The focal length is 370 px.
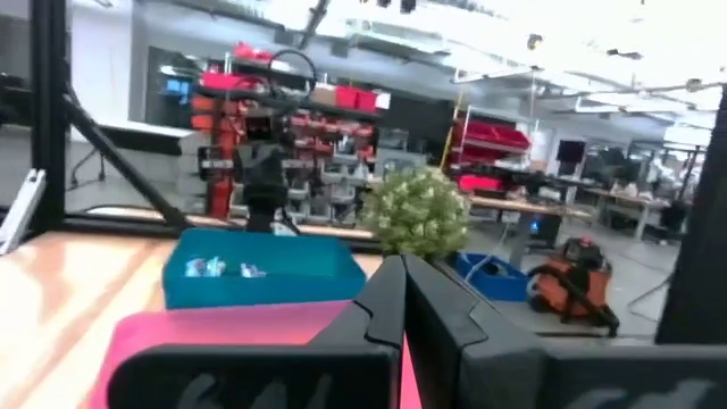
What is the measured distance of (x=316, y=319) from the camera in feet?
1.305

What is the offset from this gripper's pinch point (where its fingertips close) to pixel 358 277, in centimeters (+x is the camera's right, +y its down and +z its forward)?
(-2.0, 8.1, 39.8)

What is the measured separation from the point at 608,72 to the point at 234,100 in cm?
450.5

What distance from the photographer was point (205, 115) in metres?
2.368

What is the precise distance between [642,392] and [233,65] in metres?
3.167

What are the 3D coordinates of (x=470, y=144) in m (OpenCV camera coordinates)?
(1.070, -0.618, 3.724)

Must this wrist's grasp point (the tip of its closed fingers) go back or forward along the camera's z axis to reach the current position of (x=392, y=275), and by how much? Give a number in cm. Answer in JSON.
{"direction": "back", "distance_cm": 2.0}

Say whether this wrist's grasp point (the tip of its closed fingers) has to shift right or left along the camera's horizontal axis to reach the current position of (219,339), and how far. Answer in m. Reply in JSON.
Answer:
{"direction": "left", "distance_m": 0.151}

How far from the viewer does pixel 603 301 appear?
240.6cm

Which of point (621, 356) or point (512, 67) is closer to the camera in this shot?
point (621, 356)

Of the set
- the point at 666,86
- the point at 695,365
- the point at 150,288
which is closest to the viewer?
the point at 695,365

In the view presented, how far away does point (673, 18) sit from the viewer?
359.5cm

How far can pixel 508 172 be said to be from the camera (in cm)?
339.3

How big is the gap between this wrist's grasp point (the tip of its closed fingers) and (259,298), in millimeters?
368

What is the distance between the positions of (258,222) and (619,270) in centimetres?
410.9

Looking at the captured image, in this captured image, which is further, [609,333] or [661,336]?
[609,333]

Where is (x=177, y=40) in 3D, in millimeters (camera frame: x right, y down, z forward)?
(-2154, -1901, 4186)

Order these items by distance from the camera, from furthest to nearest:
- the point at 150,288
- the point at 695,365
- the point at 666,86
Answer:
the point at 666,86
the point at 150,288
the point at 695,365

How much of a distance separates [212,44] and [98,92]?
4.351ft

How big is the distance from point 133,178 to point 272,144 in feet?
0.928

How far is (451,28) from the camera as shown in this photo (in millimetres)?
4289

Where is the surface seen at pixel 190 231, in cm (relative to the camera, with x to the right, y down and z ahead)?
(-26.0, 3.8, 54.5)

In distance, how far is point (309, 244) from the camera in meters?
0.615

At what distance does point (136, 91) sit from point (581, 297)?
470.7 centimetres

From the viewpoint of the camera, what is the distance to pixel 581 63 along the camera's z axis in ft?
14.687

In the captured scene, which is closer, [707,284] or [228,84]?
[707,284]

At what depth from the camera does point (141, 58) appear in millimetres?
4084
